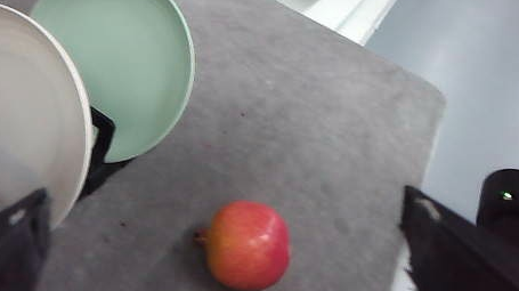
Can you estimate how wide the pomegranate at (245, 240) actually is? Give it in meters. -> 0.083 m
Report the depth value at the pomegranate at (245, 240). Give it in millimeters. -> 457 mm
